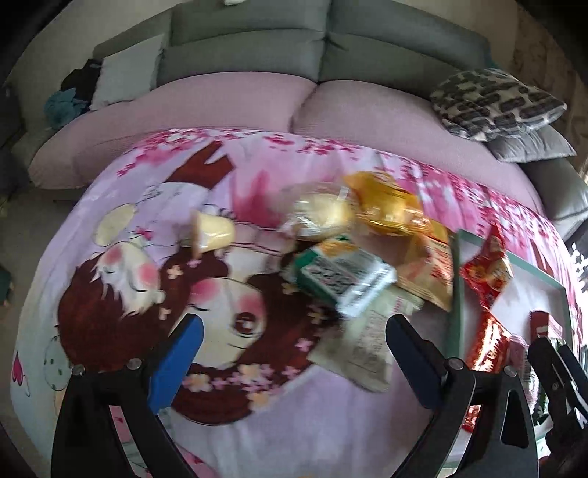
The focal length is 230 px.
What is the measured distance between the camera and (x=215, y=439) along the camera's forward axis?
115 millimetres

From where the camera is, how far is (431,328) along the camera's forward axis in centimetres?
16.7

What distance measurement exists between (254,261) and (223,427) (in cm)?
14.3

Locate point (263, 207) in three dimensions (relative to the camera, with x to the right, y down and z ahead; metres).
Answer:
(-0.030, -0.047, 0.231)

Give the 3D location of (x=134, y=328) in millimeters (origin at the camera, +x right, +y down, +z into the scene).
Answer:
(-140, 66, 155)

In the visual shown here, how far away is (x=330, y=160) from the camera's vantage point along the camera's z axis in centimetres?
28.9

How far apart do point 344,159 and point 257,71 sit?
2.398ft

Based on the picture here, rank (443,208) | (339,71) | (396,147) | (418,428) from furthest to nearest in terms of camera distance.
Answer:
(339,71) → (396,147) → (443,208) → (418,428)

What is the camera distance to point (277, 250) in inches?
8.16

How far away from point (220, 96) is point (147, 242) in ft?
1.613

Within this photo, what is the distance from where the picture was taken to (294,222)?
0.175 metres

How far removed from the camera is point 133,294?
0.170 m

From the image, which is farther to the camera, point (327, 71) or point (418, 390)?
point (327, 71)

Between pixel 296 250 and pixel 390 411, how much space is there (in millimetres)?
164

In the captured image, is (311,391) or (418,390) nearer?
(418,390)

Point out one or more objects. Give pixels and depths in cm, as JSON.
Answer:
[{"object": "pink cartoon-print cloth", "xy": [147, 294], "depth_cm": 17.3}]

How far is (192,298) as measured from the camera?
17.8cm

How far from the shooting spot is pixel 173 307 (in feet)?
0.563
